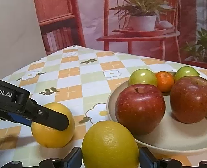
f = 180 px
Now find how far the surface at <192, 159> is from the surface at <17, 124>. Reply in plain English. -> Just about 27.9 cm.
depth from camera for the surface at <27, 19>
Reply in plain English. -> Estimated at 109.9 cm.
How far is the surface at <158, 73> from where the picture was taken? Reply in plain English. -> Approximately 30.3 cm.
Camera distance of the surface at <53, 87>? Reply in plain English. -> About 38.6 cm.
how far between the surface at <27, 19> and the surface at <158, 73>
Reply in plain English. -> They're about 110.2 cm apart.
